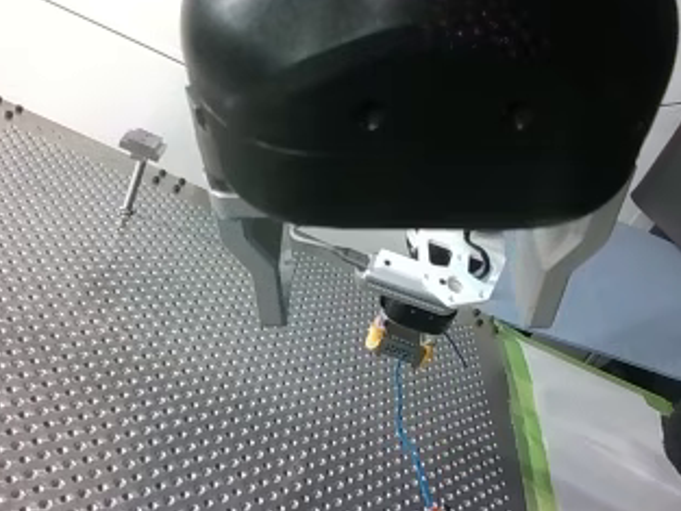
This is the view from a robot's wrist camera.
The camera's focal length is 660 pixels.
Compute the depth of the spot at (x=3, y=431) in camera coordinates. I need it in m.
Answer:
0.508 meters.
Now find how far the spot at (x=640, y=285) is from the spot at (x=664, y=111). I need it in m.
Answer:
0.501 meters.
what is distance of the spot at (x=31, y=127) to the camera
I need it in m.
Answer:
0.927 meters.
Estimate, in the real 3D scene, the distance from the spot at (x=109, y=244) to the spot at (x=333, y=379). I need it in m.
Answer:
0.302 meters.
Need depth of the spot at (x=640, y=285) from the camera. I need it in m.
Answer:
1.300 meters.
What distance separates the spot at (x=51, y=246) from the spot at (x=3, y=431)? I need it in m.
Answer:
0.264 meters.
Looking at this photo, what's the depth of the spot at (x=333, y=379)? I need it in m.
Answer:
0.740 meters.
